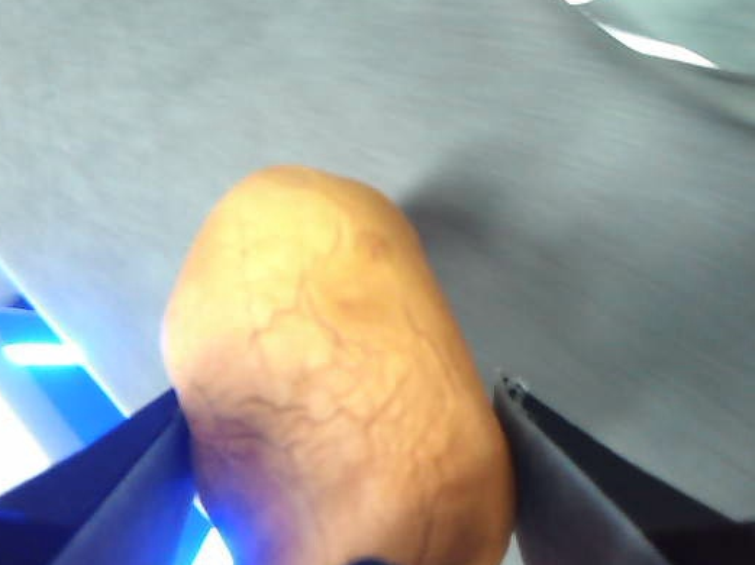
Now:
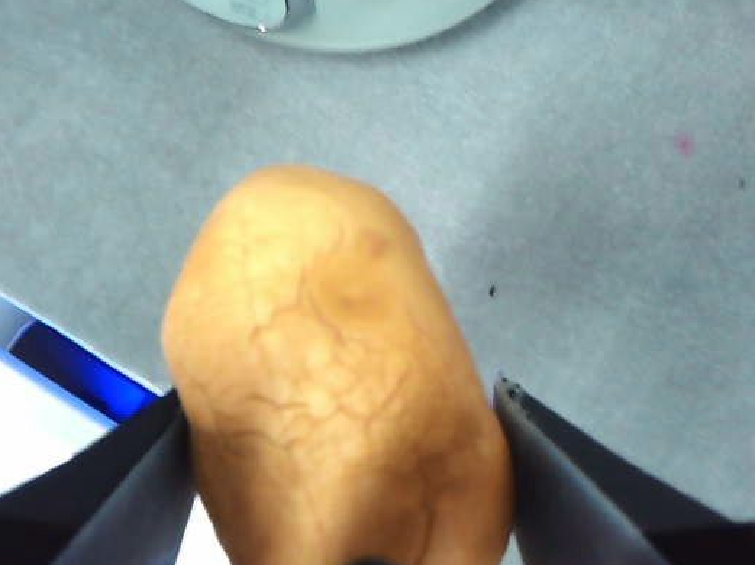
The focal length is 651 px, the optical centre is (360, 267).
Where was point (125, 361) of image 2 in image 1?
hidden
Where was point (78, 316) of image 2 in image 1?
hidden
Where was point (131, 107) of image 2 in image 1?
[363, 103]
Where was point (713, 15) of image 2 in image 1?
out of view
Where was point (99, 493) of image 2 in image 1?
on the gripper
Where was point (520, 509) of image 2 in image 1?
on the gripper
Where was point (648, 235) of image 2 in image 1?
out of view
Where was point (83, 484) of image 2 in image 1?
on the gripper
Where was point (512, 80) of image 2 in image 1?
out of view
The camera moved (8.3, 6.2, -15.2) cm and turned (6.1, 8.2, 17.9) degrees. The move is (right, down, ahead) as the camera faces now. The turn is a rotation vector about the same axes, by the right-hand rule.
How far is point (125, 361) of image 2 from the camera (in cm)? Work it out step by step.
Match in image 1: hidden, so can't triangulate
Estimated depth ≈ 32.8 cm
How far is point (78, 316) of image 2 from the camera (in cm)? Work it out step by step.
Match in image 1: hidden, so can't triangulate
Estimated depth ≈ 33.0 cm
